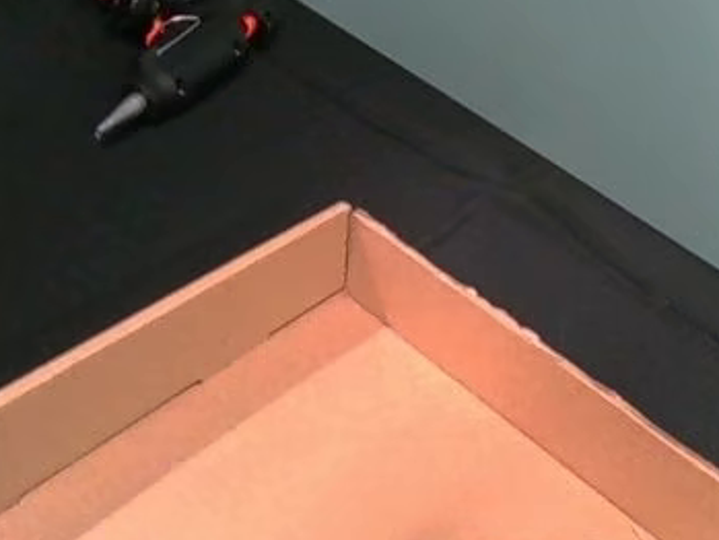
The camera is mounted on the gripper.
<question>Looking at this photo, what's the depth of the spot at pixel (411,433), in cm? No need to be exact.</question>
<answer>In this image, the depth of the spot at pixel (411,433) is roughly 26 cm.</answer>
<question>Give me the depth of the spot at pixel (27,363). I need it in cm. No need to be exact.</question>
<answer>From the lens, the spot at pixel (27,363) is about 27 cm away.</answer>
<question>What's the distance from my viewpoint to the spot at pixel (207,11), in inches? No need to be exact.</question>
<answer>From the viewpoint of this photo, the spot at pixel (207,11) is 15 in away.</answer>
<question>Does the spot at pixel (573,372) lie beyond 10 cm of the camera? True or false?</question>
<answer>true</answer>
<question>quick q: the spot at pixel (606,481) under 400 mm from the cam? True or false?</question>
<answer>true</answer>
